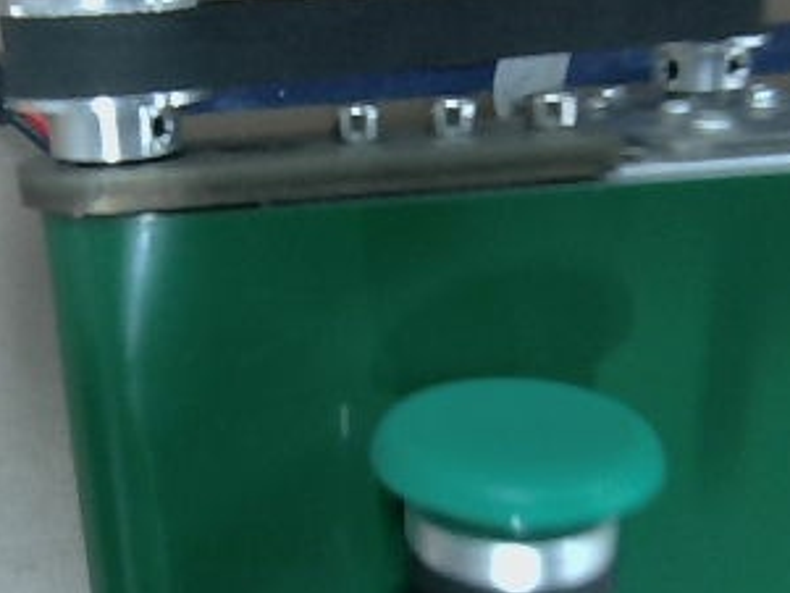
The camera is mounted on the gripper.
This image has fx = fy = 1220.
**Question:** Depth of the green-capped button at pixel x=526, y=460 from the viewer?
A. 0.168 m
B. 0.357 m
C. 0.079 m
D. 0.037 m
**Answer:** A. 0.168 m

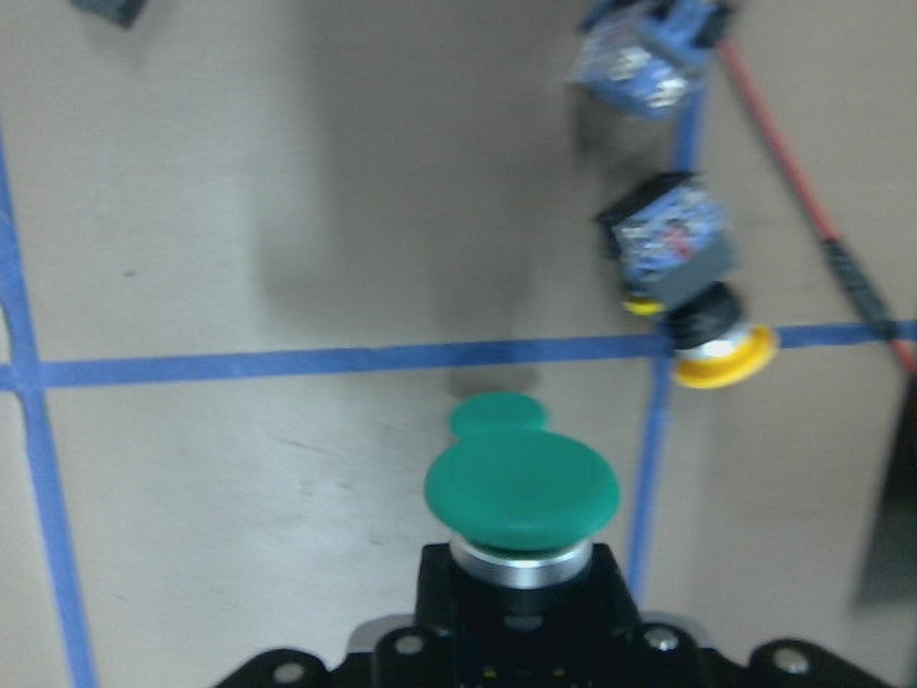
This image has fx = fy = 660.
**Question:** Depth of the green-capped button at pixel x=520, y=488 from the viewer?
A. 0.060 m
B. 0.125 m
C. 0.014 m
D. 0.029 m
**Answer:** B. 0.125 m

